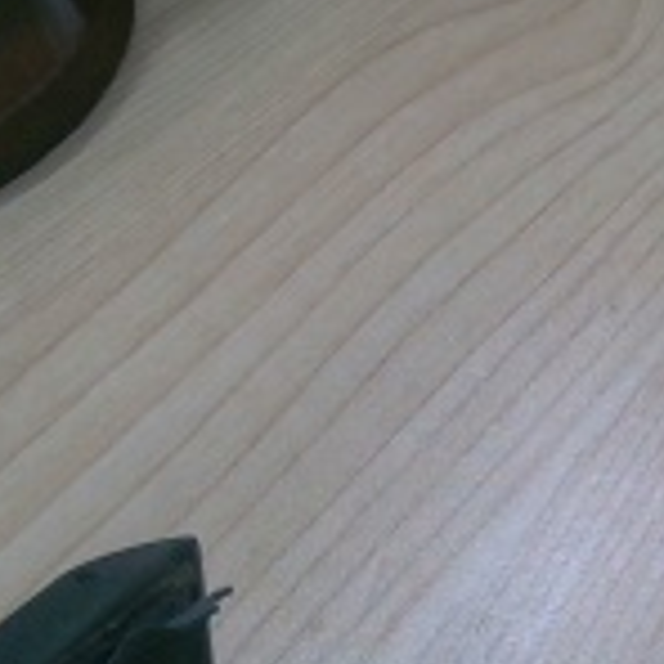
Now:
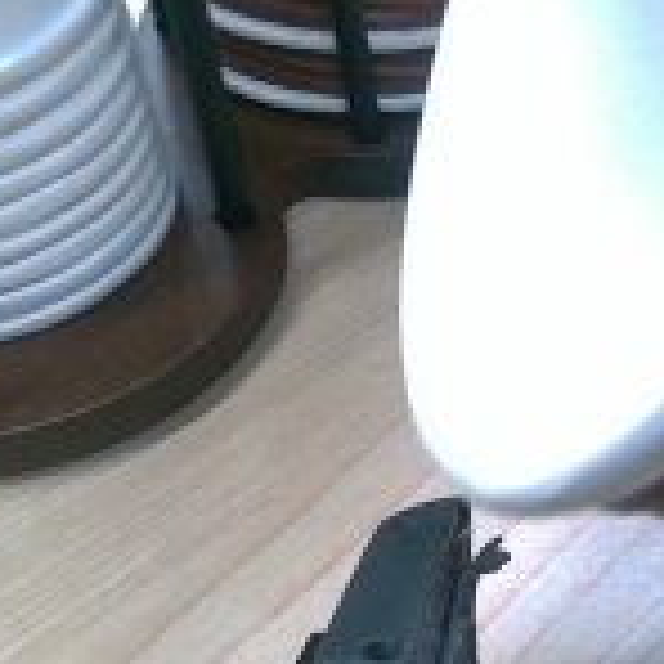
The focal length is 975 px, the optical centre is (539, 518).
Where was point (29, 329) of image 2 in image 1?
out of view
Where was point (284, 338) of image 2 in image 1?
[136, 89]
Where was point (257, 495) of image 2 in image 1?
[114, 240]
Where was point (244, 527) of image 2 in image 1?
[101, 271]
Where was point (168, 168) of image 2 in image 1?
out of view
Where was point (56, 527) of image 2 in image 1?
out of view
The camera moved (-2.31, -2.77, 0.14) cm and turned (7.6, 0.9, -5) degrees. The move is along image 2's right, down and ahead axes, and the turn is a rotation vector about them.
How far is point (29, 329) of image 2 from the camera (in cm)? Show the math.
In image 1: out of view, so can't triangulate
Estimated depth: about 16.9 cm
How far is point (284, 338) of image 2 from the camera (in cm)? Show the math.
In image 1: (136, 89)
Lens distortion: small
Without the rotation = (136, 89) rotated by (-7.6, -0.9, 5) degrees = (170, 201)
Disparity in y = 201 - 338 = -137 px
Pixels from centre = 201 - 518 = -317 px
Depth = (focal length * move down - pixels from centre * move ahead) / disparity = (975 * (-2.77) - (-317) * 0.14) / (-137) = (-2700.75 - (-44.38)) / (-137) = -2656.37 / (-137) = 19.4 cm
